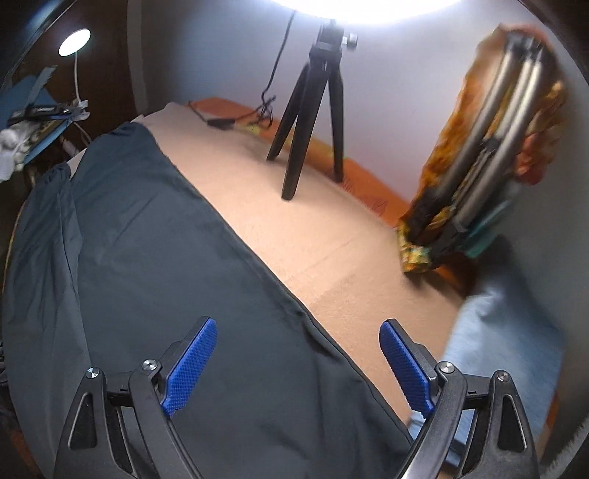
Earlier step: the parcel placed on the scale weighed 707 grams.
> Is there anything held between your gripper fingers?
No, my gripper is open and nothing is held between the fingers.
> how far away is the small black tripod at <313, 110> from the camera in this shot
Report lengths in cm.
20.1 cm.
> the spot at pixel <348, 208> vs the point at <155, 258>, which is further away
The spot at pixel <348, 208>.
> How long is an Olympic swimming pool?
50 metres
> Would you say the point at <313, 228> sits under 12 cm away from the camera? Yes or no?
No.
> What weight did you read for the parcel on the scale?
707 grams
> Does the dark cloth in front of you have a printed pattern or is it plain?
Plain, with some folds
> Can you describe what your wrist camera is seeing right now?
I see a dark grey cloth spread over a light tan surface, with my two blue-padded gripper fingers at the bottom. Behind it are a black tripod under a bright light, a cable, and a blurry bundle of tubes in orange and yellow wrapping on the right. Another robot arm or similar device and a small lit lamp are at the upper left.
